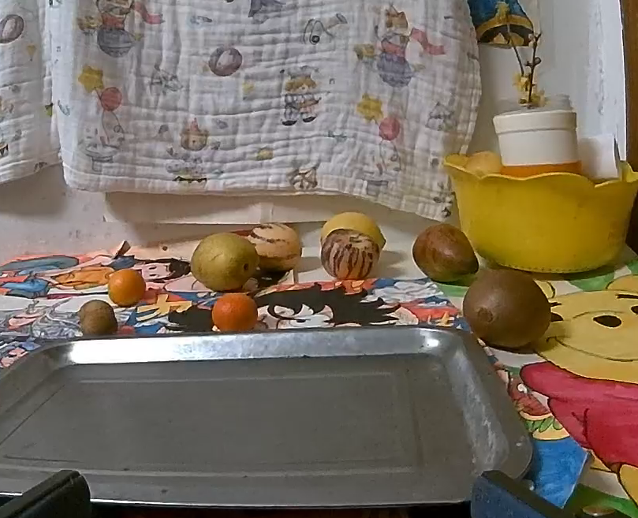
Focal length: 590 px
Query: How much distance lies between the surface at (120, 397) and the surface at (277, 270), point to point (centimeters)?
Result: approx 28.2 centimeters
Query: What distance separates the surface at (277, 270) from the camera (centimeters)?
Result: That's 60.0 centimeters.
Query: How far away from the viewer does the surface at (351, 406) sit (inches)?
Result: Maybe 12.3 inches.
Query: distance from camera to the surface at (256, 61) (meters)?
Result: The camera is 0.624 meters from the surface at (256, 61).
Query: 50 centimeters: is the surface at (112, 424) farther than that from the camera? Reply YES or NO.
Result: NO
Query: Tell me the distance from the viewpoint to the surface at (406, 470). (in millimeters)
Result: About 246 millimeters.
